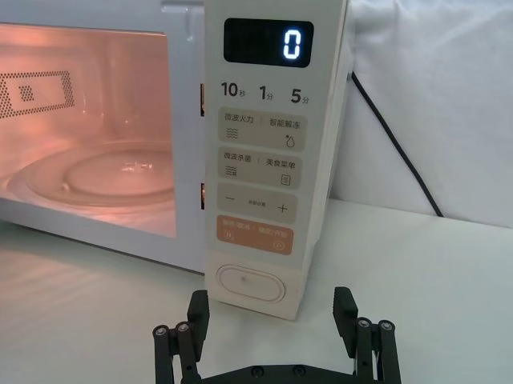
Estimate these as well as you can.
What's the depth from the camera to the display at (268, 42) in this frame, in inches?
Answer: roughly 7.0 in
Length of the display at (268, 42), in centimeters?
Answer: roughly 5.1 cm
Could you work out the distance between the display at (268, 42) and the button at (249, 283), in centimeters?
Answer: roughly 17.5 cm
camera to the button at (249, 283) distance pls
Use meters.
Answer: roughly 0.252 m
